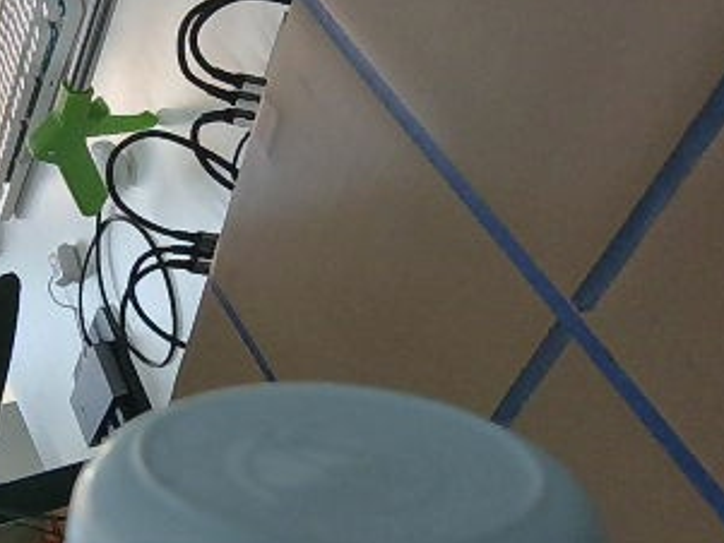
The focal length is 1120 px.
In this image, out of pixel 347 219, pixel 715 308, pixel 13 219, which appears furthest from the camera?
pixel 13 219

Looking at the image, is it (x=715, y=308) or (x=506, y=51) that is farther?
(x=506, y=51)

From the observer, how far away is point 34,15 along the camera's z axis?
1.064m

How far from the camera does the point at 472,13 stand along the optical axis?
49.6 cm

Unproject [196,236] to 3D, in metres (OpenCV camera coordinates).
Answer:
(-0.125, -0.026, 0.839)

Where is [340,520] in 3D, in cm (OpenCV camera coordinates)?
(-0.2, 2.6, 12.0)

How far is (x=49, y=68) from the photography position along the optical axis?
3.590 ft

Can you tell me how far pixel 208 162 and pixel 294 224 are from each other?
14.7cm

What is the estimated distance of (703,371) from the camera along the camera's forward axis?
17.29 inches

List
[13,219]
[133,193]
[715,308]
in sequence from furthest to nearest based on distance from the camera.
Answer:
[13,219]
[133,193]
[715,308]

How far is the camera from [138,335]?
106.8cm

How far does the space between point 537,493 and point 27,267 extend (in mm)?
1294

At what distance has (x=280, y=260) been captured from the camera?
67.9cm

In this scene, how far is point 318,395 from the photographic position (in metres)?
0.142

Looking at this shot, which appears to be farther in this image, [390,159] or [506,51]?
[390,159]

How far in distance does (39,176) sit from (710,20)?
3.192ft

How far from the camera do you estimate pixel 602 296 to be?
18.57 inches

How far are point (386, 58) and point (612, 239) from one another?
15.5 centimetres

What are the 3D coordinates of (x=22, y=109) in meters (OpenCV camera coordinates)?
(-0.360, -0.173, 1.155)

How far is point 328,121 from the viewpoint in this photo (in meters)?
0.605

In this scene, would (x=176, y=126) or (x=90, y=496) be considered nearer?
(x=90, y=496)

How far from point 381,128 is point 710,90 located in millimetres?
194

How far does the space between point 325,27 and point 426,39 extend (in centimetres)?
8.3
